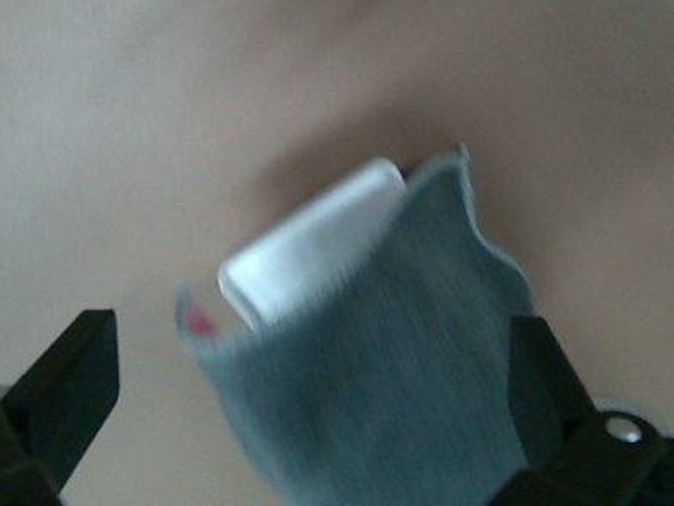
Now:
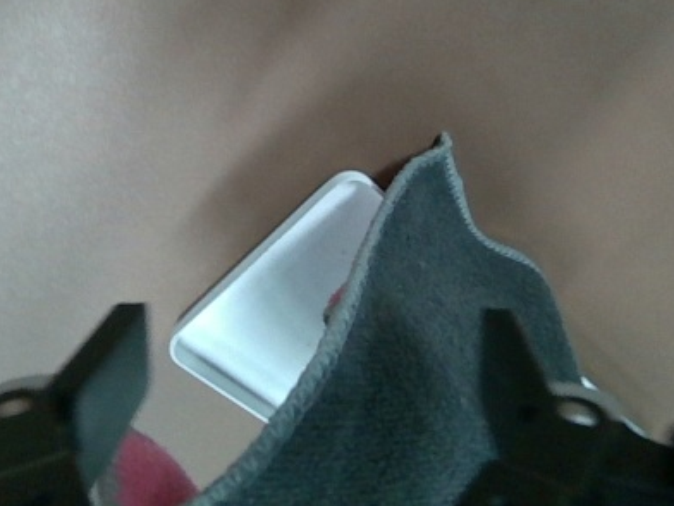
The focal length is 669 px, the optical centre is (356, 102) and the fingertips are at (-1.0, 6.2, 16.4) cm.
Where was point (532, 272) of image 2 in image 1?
[517, 275]
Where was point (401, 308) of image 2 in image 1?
[409, 260]
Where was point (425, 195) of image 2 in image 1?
[440, 190]
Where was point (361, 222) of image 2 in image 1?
[384, 203]
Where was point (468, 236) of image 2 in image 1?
[469, 233]
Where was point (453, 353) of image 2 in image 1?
[445, 301]
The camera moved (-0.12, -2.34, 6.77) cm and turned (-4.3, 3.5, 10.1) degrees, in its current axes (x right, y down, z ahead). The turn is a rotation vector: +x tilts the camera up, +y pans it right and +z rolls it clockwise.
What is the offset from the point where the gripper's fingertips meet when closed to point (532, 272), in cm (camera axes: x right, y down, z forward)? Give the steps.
In image 1: (517, 275)
Lens distortion: small
Corrected for the turn = (517, 275) rotated by (4.3, -3.5, -10.1) degrees = (495, 194)
Parallax in y = 194 - 272 = -78 px
Pixels from centre = 194 - 102 = 92 px
Depth = (focal length * move down - pixels from centre * move ahead) / parallax = (669 * (-2.34) - 92 * 6.77) / (-78) = (-1565.46 - 622.84) / (-78) = -2188.3 / (-78) = 28.1 cm
Right of the camera = (x - centre x) * depth / focal length = (532 - 356) * 28.1 / 669 = 7.4 cm
Down from the camera = (y - centre y) * depth / focal length = (272 - 102) * 28.1 / 669 = 7.1 cm
From the fingertips = (right, down, depth) - fingertips = (7.4, 7.1, 28.1) - (-1.0, 6.2, 16.4) = (8.4, 0.9, 11.7) cm
Would the fingertips close on that exact spot? no
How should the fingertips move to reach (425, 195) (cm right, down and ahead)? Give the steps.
In image 1: (440, 190)
Lens distortion: small
Corrected for the turn = (440, 190) rotated by (4.3, -3.5, -10.1) degrees = (408, 127)
Parallax in y = 127 - 195 = -68 px
Pixels from centre = 127 - 102 = 25 px
Depth = (focal length * move down - pixels from centre * move ahead) / parallax = (669 * (-2.34) - 25 * 6.77) / (-68) = (-1565.46 - 169.25) / (-68) = -1734.71 / (-68) = 25.5 cm
Right of the camera = (x - centre x) * depth / focal length = (425 - 356) * 25.5 / 669 = 2.6 cm
Down from the camera = (y - centre y) * depth / focal length = (195 - 102) * 25.5 / 669 = 3.5 cm
From the fingertips = (right, down, depth) - fingertips = (2.6, 3.5, 25.5) - (-1.0, 6.2, 16.4) = (3.6, -2.7, 9.1) cm
Would the fingertips close on that exact spot? no
